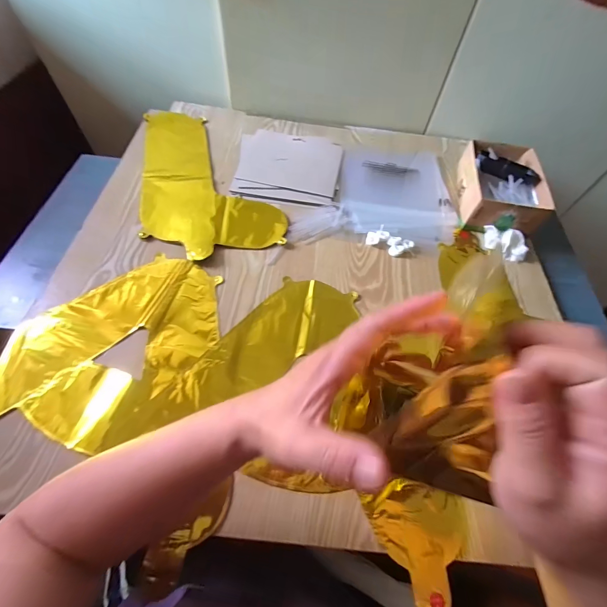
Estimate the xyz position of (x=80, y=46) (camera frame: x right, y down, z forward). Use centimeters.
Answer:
(-60.8, -70.2, 85.5)

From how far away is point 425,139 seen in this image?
752 mm

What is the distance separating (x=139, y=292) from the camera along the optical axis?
47.4 centimetres

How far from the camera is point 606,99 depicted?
27.80 inches

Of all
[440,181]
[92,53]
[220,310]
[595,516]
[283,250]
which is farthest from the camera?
[92,53]

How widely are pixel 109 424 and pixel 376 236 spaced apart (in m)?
0.486

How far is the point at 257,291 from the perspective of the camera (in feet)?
1.620

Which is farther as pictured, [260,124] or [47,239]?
[260,124]

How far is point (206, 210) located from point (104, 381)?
1.062 feet

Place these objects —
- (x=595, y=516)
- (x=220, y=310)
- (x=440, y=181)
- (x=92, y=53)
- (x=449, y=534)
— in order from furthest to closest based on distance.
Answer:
(x=92, y=53), (x=440, y=181), (x=220, y=310), (x=449, y=534), (x=595, y=516)

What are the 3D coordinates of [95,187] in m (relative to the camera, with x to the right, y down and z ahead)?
(-0.443, -0.247, 0.669)

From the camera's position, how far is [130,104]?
1024 mm

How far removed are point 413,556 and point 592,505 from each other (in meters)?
0.266

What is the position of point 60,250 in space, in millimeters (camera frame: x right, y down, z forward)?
(-421, -93, 543)

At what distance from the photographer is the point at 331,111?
2.463ft

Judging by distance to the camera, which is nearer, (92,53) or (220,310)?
(220,310)

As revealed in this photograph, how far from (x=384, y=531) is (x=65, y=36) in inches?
50.16

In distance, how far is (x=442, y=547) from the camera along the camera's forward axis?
0.335m

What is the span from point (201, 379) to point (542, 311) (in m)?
0.532

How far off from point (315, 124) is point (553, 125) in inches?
23.70

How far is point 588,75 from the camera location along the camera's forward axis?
0.701 metres

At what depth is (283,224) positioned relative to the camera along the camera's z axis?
56.4 cm

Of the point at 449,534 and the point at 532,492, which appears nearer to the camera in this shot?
the point at 532,492
